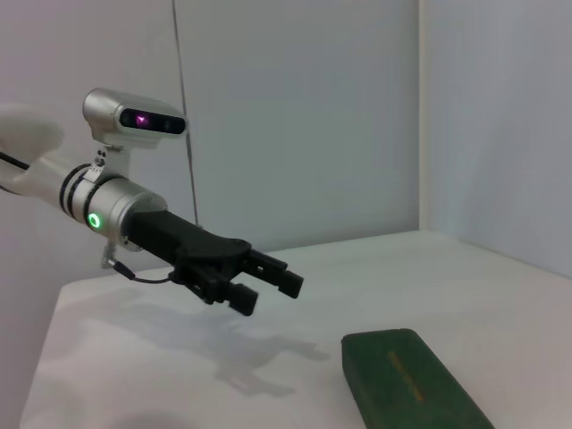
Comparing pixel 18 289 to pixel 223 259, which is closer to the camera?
pixel 223 259

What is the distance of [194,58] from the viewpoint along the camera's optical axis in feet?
2.568

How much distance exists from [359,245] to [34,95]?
0.528m

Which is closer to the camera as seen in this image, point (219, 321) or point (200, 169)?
point (219, 321)

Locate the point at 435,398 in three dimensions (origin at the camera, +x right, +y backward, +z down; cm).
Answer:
(10.1, -38.3, 12.8)

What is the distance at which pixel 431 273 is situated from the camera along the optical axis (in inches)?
29.01

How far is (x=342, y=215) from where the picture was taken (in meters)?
0.929

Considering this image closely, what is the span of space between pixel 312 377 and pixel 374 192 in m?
0.511

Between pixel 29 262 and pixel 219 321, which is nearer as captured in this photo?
pixel 219 321

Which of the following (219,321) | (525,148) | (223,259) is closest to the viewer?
(223,259)

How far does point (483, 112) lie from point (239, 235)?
415 millimetres

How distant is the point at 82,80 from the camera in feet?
2.432

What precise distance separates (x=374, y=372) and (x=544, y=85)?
46.5cm

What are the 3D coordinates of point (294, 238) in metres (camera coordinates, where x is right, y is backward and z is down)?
(0.004, -0.908, 0.037)

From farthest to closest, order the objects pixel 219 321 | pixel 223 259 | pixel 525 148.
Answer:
pixel 525 148, pixel 219 321, pixel 223 259

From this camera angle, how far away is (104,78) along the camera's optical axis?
75.0 centimetres

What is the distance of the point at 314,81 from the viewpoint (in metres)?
0.853

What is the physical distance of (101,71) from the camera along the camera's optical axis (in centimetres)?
74.7

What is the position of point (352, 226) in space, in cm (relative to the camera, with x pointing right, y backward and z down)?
(10.5, -94.1, 1.8)

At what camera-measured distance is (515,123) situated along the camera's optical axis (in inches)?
29.19

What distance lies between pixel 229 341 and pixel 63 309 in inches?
9.53

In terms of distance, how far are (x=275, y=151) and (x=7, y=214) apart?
1.292ft

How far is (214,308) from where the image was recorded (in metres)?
0.648
